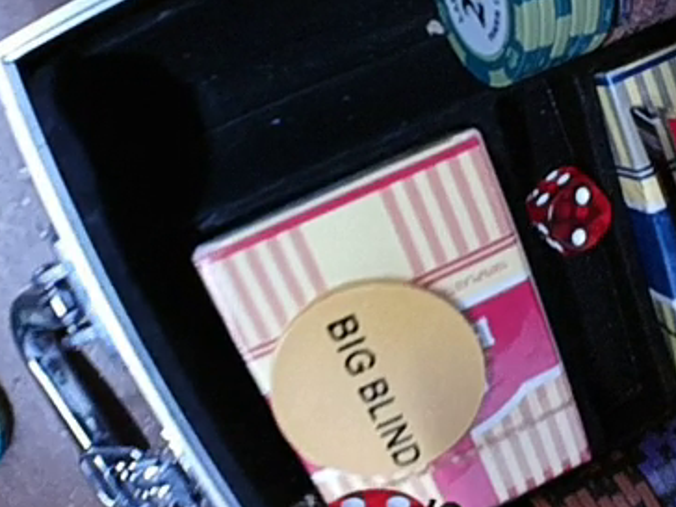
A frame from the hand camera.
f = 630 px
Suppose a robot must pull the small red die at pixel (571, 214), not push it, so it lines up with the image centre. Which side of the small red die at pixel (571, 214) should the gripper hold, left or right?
left
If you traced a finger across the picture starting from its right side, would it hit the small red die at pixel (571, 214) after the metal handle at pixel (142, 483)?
no
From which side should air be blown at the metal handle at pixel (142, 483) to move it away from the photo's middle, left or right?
right
